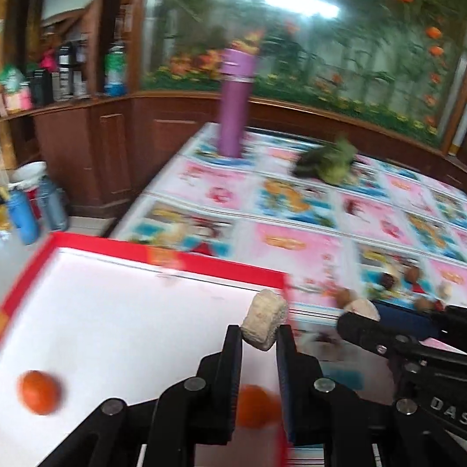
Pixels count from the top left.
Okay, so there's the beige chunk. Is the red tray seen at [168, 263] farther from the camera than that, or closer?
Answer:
Farther.
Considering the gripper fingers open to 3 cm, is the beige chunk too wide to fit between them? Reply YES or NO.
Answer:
NO.
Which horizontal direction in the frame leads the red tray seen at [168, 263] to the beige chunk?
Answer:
Right.
